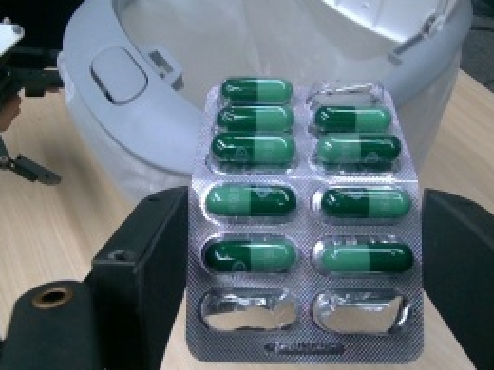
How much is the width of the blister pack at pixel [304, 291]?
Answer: ~1.9 in
